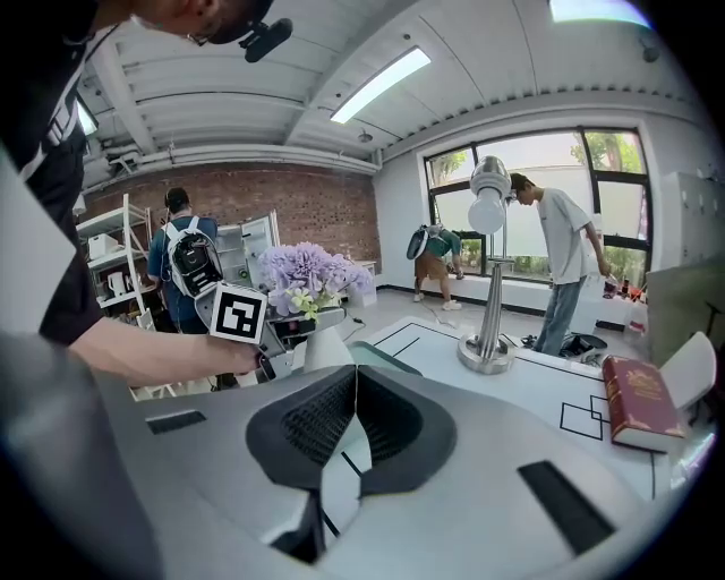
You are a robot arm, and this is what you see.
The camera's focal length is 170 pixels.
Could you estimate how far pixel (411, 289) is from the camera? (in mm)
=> Roughly 3317 millimeters.
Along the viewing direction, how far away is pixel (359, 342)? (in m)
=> Roughly 0.493 meters.
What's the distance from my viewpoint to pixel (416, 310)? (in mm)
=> Roughly 2497 millimeters.
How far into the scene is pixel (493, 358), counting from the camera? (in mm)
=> Roughly 328 millimeters.
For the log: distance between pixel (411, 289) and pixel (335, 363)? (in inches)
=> Roughly 126.3 inches.
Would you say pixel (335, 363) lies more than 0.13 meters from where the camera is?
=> Yes.
